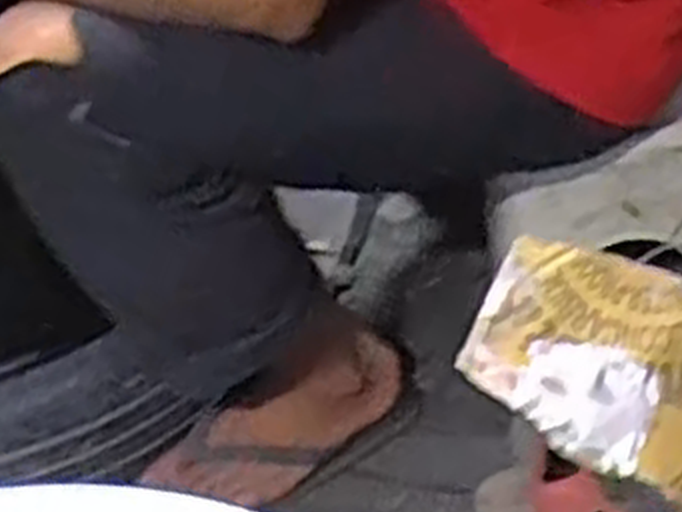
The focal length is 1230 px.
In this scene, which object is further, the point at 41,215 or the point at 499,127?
the point at 499,127

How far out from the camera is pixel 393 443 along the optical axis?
1.051m

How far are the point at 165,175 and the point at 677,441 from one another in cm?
50.1

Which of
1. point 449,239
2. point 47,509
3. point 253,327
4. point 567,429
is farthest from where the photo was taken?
point 449,239

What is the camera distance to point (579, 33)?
0.824 m

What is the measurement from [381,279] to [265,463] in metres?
0.264

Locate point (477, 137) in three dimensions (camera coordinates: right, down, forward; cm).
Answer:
(10.4, -9.1, 93.5)

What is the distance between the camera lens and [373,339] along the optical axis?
3.355 feet

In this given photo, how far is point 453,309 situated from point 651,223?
28.9 cm

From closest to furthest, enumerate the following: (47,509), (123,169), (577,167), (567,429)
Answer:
(567,429)
(47,509)
(123,169)
(577,167)

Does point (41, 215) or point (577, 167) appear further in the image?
point (577, 167)

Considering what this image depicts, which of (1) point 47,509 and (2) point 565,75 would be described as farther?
(2) point 565,75

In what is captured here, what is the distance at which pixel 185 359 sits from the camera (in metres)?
0.864

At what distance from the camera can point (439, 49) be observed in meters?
0.841

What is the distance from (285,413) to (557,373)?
0.674 metres

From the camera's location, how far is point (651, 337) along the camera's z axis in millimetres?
344

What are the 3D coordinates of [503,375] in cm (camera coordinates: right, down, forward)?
(4.4, 3.3, 33.4)

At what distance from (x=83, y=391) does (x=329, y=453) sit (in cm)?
20.2

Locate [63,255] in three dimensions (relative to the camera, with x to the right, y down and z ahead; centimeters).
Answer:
(-18.1, 0.0, 81.9)

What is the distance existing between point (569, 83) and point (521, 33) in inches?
2.49

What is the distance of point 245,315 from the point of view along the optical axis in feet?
2.749

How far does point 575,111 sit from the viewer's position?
85.6cm

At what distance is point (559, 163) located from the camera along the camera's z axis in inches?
36.55
